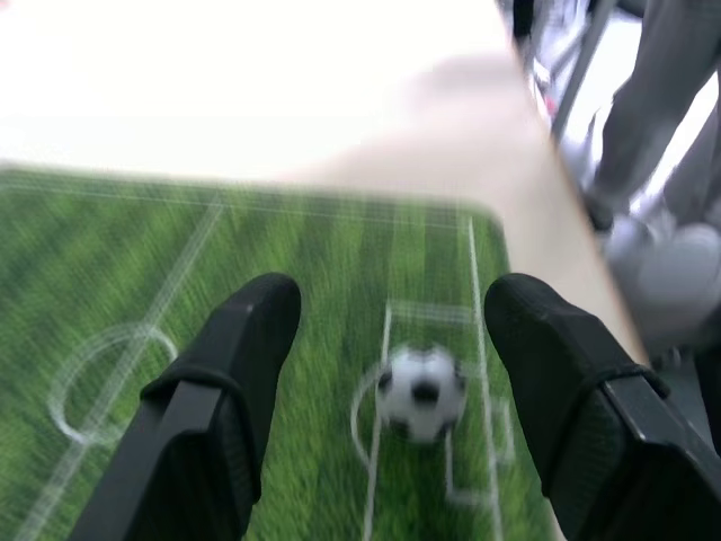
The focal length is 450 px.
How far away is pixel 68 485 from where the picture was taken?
114mm

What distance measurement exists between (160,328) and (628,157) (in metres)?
1.045

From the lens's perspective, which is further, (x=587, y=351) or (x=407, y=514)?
(x=407, y=514)

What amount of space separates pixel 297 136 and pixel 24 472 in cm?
19.1

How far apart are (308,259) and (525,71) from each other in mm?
231

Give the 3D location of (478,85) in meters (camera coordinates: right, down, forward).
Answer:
(0.077, -0.123, 0.291)

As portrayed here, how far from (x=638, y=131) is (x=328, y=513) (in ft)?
3.455

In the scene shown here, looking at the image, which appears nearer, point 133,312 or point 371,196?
point 133,312

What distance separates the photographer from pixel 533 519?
0.345 ft

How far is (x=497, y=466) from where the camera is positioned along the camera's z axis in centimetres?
11.4

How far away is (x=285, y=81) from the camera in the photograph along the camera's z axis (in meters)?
0.300

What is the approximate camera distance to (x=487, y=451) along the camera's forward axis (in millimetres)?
117

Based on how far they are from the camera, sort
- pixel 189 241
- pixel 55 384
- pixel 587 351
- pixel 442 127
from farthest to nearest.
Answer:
pixel 442 127
pixel 189 241
pixel 55 384
pixel 587 351

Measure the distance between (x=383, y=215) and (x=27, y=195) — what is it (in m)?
0.175

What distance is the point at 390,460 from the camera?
117 mm

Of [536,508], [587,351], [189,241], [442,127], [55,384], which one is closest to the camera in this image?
[587,351]

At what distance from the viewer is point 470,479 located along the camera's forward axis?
112 millimetres

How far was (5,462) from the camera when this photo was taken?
4.68 inches

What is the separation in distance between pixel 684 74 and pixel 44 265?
1.076 meters

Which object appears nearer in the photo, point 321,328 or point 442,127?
point 321,328

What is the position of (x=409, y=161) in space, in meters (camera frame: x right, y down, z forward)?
(0.025, -0.056, 0.227)

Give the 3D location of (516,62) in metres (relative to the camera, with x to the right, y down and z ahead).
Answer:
(0.112, -0.151, 0.316)

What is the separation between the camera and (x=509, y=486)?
111 mm
